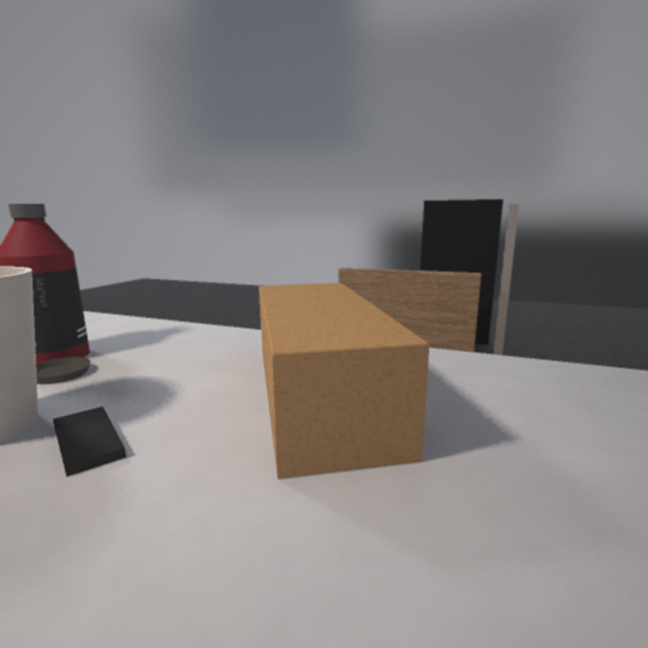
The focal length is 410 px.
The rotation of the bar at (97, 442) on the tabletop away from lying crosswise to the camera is 53°.
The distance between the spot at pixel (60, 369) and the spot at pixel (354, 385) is 33 cm.
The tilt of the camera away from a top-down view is 75°.
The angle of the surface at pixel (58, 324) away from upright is 0°.
